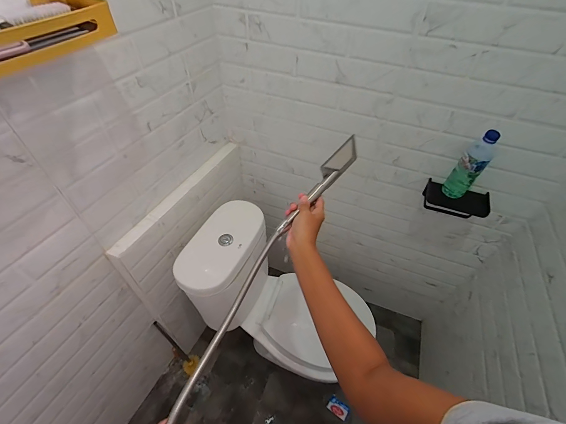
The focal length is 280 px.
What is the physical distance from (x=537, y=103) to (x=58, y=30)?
3.144 feet

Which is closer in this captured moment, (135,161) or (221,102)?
(135,161)

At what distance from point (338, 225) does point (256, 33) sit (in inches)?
29.86

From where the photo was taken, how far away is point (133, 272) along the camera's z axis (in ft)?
2.683

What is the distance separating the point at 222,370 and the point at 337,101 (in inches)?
48.11

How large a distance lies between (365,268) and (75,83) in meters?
1.226

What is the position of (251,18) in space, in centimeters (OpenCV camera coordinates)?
(-8.6, -52.9, 77.1)

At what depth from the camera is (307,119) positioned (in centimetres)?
93.1

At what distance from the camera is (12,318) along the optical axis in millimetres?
603

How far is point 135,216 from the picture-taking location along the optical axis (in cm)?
79.5

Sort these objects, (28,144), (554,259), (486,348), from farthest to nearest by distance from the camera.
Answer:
(486,348), (554,259), (28,144)

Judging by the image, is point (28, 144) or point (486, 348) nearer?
point (28, 144)

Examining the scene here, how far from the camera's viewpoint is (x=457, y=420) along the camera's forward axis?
25.2 cm

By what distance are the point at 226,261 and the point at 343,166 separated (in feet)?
1.593

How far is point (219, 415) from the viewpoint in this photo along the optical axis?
1185 millimetres

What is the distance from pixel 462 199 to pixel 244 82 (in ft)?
2.535

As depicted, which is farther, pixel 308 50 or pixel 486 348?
pixel 486 348

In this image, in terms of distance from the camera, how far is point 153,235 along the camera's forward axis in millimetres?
839

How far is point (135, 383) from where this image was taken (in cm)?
113.6

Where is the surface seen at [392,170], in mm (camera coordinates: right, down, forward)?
(363, -138, 941)

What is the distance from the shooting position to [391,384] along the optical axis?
343mm

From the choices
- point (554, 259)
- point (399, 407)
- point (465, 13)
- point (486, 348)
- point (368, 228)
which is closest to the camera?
point (399, 407)

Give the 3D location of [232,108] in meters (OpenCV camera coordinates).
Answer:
(-0.180, -0.366, 0.998)
